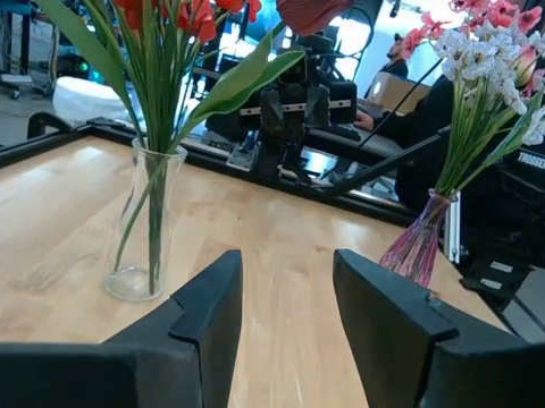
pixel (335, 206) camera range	77.5 cm
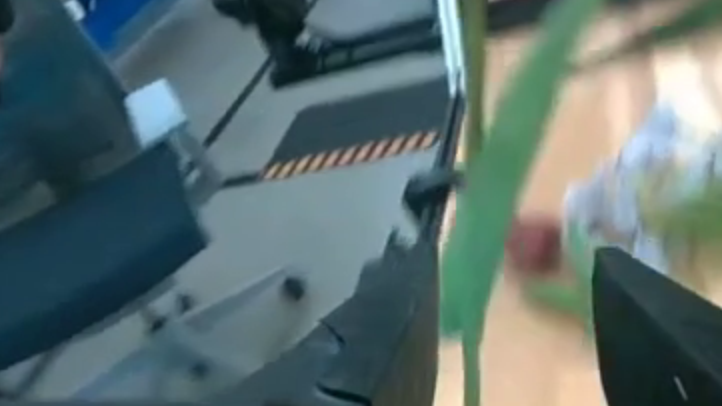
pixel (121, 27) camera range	409.3 cm
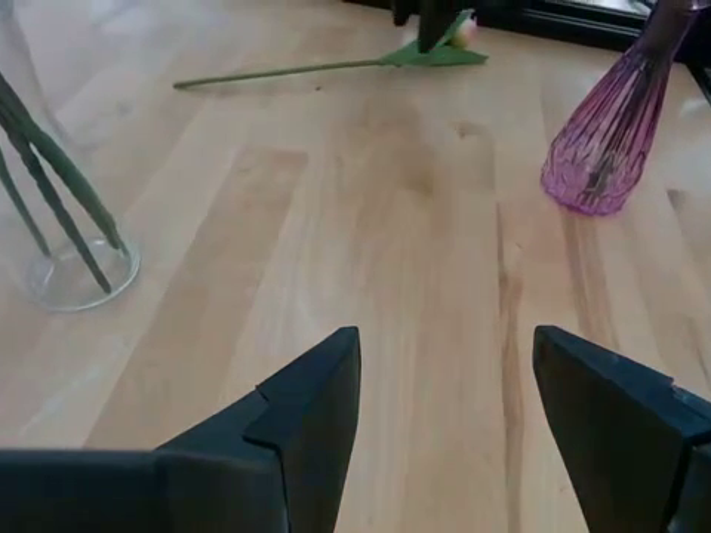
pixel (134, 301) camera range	27.0 cm
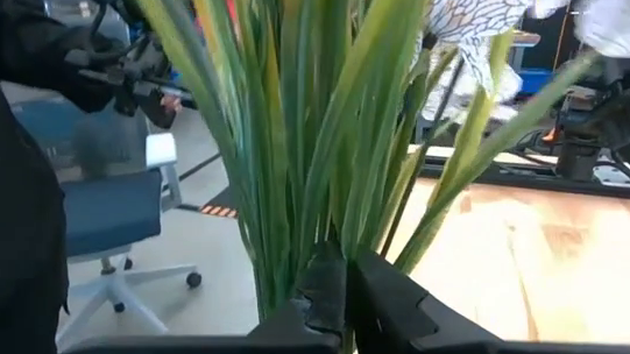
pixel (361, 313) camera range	8.7 cm
